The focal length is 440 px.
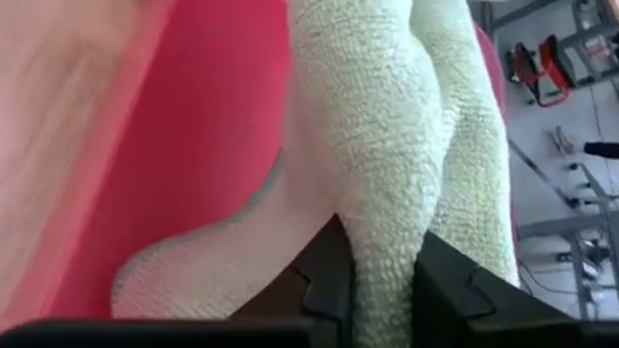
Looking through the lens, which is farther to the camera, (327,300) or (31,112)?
(31,112)

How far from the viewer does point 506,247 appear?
4.04 inches

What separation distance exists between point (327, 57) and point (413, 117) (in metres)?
0.022

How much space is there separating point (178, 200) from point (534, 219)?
2865mm

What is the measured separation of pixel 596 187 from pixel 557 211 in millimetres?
359

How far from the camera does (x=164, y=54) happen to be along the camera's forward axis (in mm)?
178

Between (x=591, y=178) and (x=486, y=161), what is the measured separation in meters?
3.574

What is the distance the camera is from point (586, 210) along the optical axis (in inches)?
123.37

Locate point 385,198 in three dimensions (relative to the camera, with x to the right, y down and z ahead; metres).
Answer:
(0.014, 0.004, 0.081)

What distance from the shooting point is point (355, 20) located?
0.299 ft

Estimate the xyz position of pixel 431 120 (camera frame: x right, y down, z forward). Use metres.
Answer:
(0.025, -0.011, 0.088)

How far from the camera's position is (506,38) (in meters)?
2.927

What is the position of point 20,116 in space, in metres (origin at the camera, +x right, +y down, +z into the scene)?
(-0.091, -0.018, 0.138)

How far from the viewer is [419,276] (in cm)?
7.6

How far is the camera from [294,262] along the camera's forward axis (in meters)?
0.077

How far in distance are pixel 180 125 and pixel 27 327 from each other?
147 mm

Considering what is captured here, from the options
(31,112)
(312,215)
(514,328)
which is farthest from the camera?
(31,112)

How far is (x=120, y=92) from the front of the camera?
162 millimetres

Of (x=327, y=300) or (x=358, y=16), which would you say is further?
(x=358, y=16)

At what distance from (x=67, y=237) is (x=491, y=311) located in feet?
0.423

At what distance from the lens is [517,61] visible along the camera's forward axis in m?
2.975

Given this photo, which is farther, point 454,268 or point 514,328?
point 454,268

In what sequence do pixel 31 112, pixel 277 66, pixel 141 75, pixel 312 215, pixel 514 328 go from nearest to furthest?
pixel 514 328, pixel 312 215, pixel 31 112, pixel 141 75, pixel 277 66
